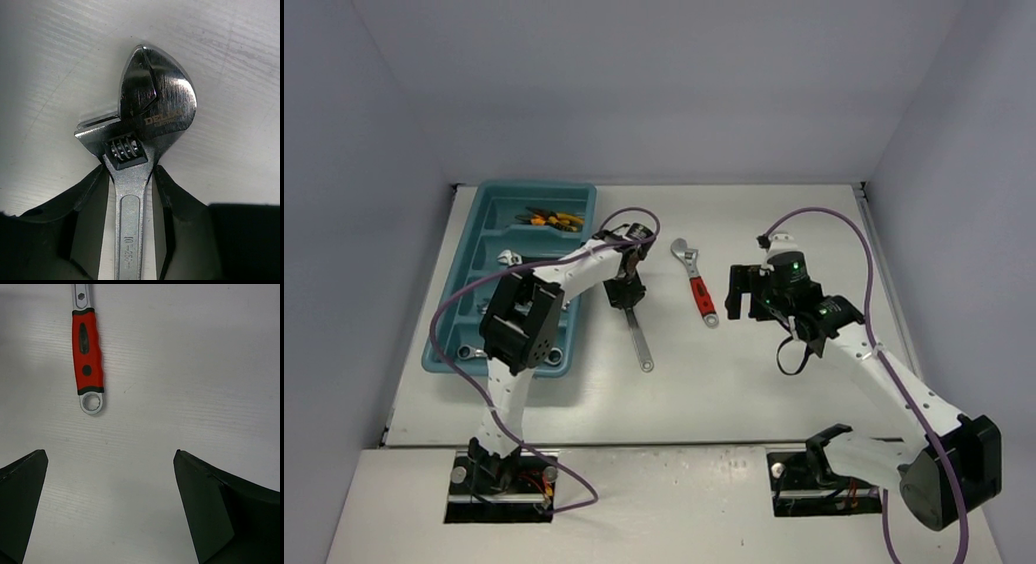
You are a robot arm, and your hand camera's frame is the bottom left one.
gap fingertips the red wrench at (85, 348) - 17.7 cm
